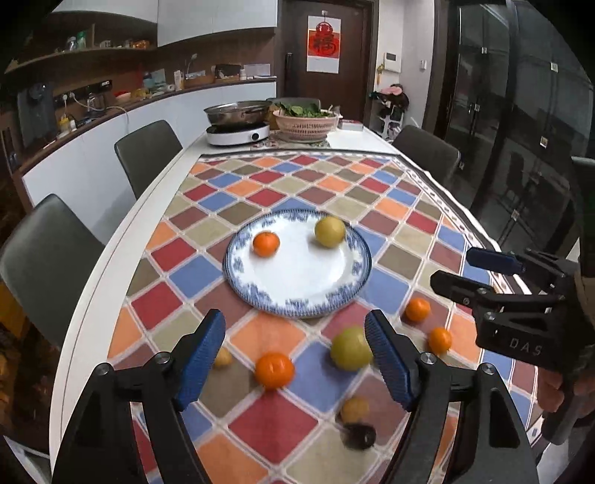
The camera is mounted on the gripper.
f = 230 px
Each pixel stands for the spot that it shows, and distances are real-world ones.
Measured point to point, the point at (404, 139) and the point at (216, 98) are 1519 millimetres apart.
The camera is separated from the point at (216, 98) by 1486 millimetres.
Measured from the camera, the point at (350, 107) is 2042 millimetres away.
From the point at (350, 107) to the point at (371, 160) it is 1890 millimetres.
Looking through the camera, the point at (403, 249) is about 368 millimetres away.
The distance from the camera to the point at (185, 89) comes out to 1382 millimetres.
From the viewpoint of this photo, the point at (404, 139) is 811 millimetres away.
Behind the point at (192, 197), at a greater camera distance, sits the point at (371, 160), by 194 millimetres.
